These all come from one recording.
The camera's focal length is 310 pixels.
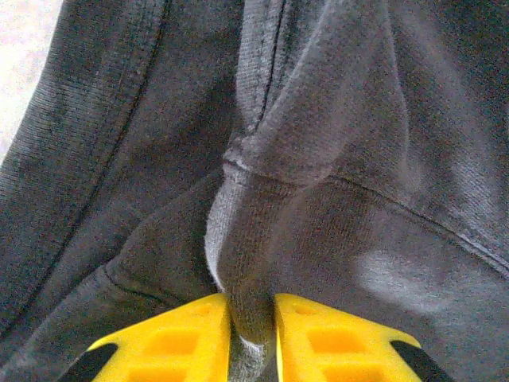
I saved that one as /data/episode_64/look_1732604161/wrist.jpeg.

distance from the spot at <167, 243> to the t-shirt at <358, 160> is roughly 5.8 centimeters
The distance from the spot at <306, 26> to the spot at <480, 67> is 6.3 centimeters.
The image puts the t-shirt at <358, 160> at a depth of 8.7 centimeters.
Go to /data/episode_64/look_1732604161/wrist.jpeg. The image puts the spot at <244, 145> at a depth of 7.4 centimeters.
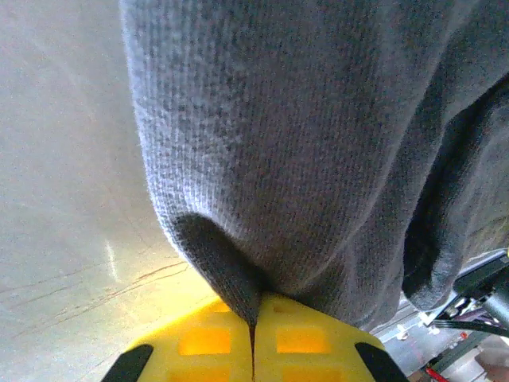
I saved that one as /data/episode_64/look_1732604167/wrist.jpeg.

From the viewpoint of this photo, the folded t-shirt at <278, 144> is 5.8 centimeters away.
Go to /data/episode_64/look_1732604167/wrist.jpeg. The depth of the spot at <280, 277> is 8.1 centimeters.
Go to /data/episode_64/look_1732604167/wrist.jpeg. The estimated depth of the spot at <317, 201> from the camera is 6.8 centimeters.
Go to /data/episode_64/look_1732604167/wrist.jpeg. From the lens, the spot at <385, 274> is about 10.4 centimeters away.
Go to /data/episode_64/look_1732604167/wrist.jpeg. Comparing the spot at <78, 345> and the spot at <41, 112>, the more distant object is the spot at <78, 345>.
